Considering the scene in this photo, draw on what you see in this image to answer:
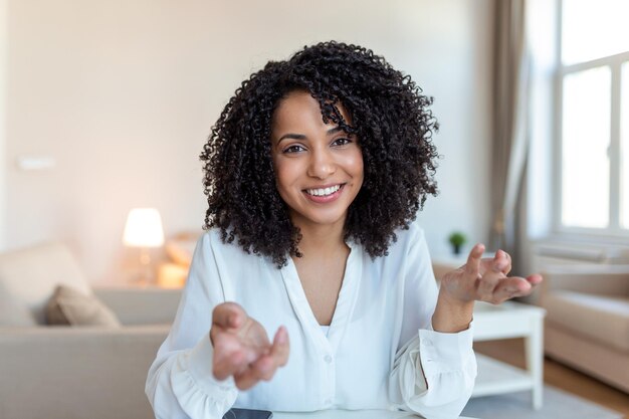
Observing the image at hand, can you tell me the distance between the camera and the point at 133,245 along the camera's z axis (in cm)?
446

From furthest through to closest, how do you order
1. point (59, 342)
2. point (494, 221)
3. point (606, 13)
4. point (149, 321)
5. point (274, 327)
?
point (494, 221) → point (606, 13) → point (149, 321) → point (59, 342) → point (274, 327)

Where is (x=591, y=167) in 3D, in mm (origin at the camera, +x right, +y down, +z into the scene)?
(2173, -331, 5051)

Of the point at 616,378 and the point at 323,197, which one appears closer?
the point at 323,197

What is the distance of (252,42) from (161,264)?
1894 mm

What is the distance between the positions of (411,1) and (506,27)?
0.86 m

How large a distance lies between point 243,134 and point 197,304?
337 millimetres

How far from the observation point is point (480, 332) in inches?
118

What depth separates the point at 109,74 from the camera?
4.73 m

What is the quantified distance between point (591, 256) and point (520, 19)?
206 centimetres

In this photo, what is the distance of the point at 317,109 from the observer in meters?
1.19

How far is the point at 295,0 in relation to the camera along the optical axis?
530 centimetres

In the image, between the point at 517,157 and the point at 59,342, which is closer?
the point at 59,342

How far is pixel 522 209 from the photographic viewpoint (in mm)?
5539

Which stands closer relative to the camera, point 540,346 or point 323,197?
point 323,197

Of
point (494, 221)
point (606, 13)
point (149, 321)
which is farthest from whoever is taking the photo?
point (494, 221)

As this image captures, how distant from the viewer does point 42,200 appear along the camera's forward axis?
4.53m

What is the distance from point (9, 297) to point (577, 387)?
2.83 meters

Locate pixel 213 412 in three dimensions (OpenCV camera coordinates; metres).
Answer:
(-0.16, 0.31, 0.99)

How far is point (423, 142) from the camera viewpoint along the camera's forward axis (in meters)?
1.35

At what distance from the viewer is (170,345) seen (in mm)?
1155

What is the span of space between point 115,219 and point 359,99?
386 centimetres

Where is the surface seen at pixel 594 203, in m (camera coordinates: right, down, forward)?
(2.18, -0.05, 5.02)
